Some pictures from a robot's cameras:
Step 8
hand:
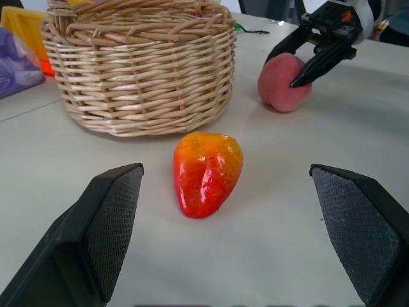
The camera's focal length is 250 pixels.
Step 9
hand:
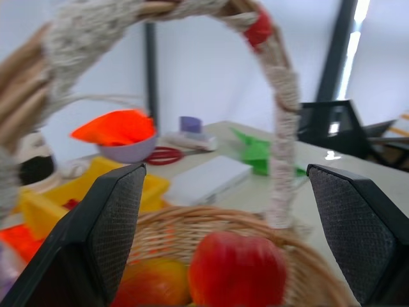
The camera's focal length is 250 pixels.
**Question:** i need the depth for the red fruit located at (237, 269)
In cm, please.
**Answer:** 15.5

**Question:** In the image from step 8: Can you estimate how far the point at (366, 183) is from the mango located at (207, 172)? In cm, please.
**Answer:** 11.5

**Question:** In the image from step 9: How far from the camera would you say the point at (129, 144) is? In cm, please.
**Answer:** 48.8

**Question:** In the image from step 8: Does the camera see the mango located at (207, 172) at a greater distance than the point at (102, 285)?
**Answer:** yes

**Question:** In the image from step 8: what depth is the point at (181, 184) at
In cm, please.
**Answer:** 18.7

